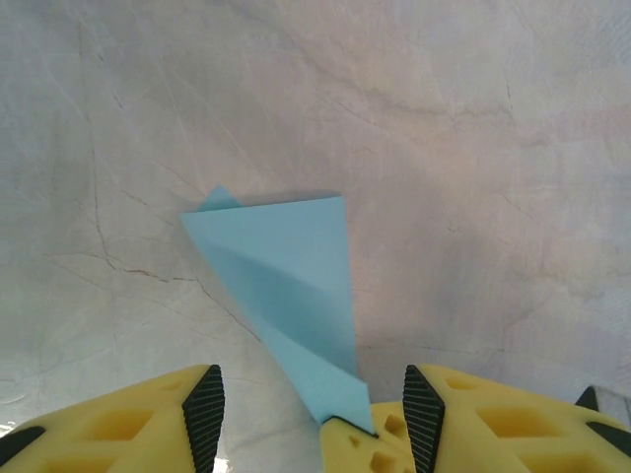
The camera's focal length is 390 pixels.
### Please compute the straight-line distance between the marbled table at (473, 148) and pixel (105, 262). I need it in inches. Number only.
9

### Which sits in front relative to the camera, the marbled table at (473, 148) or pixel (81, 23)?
pixel (81, 23)

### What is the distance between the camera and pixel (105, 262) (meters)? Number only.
0.15

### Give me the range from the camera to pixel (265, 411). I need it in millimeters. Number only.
192

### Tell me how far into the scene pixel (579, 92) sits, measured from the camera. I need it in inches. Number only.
14

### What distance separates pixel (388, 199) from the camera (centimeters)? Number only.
23

